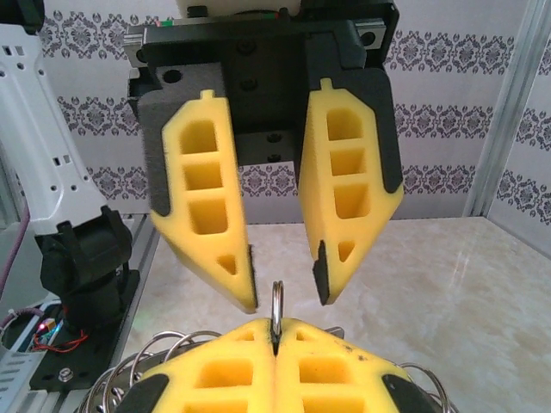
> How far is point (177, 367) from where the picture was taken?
66 mm.
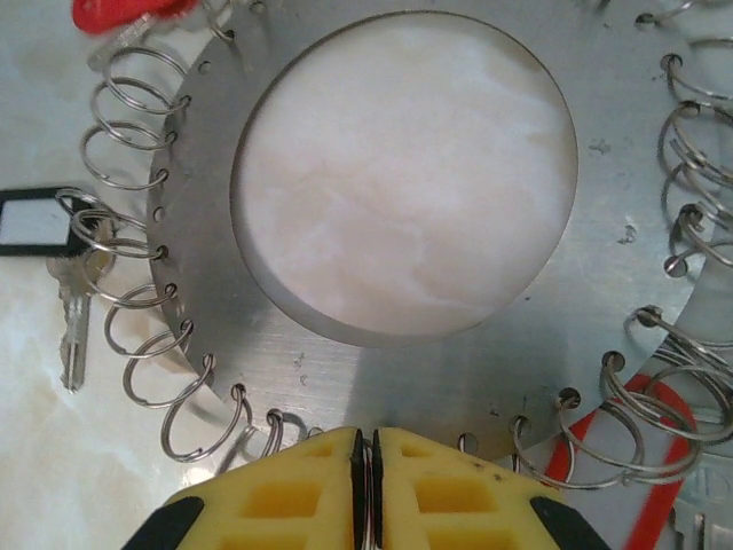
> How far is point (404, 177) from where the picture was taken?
114 mm.
